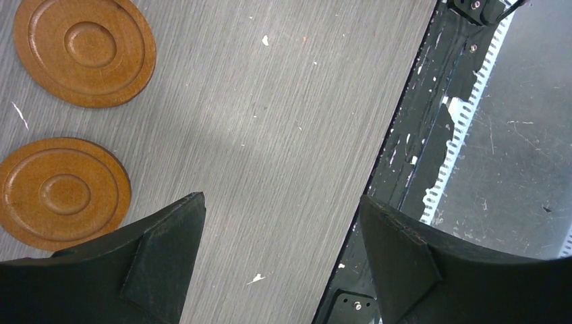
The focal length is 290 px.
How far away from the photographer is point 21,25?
0.793 feet

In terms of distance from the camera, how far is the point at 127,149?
0.958 feet

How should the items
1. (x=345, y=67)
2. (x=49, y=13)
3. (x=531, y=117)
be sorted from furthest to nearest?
(x=531, y=117) > (x=345, y=67) > (x=49, y=13)

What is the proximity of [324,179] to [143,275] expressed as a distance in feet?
0.98

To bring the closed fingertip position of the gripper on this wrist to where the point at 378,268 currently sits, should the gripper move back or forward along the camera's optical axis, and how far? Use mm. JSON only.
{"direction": "back", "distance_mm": 31}

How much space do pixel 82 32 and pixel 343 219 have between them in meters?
0.35

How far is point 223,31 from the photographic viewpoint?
0.30 metres

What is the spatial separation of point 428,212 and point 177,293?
1.345 ft

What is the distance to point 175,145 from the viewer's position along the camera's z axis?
0.31 metres

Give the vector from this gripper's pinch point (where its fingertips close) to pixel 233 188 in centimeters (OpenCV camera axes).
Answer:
(-5.8, 1.0, 18.5)

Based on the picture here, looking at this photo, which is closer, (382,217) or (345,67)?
(382,217)

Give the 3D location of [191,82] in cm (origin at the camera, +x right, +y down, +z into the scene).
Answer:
(-9.8, -8.5, 30.1)

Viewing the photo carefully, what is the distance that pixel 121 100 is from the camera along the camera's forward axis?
274mm

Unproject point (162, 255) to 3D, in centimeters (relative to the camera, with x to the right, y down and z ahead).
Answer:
(-4.2, 3.1, 9.9)

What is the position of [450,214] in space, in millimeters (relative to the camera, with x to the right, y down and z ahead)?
(254, 79, 447)

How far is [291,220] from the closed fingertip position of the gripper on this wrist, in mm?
222

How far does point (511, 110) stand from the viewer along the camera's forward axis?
0.45 m

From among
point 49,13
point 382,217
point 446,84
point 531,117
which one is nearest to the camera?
point 382,217

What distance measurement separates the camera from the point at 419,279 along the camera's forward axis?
82 millimetres

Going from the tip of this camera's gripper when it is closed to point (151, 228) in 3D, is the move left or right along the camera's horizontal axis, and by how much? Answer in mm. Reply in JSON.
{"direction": "left", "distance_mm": 42}

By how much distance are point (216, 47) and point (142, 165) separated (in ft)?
0.47

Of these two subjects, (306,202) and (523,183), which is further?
(523,183)

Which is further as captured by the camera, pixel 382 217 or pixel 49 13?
pixel 49 13

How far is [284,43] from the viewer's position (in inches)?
12.82

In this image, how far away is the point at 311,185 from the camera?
36.6 centimetres

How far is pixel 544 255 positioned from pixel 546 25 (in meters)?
0.40

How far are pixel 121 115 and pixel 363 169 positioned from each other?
28.9cm
